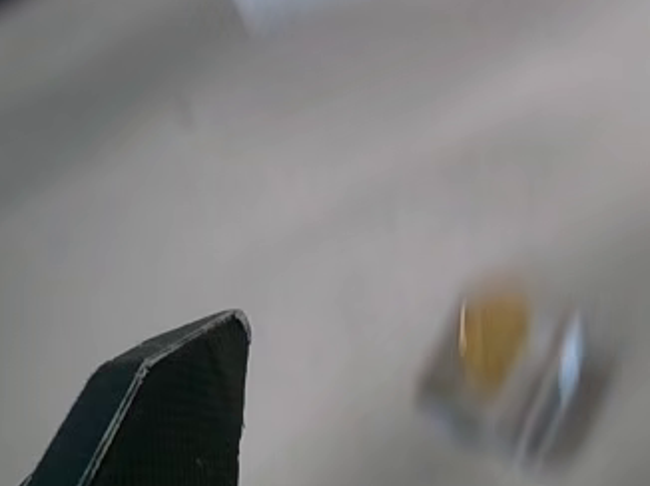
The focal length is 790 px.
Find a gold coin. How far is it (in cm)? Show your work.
Pixel: (495, 319)
Edge pixels: (459, 341), (527, 341)
Span in the image = 527 − 459 = 68 px
Real span ≈ 1.6 cm
Depth = focal length × real span ÷ span in the image = 790 × 1.6 ÷ 68 = 18.6 cm
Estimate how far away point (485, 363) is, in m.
0.182
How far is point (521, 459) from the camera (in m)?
0.168
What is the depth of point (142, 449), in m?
0.072
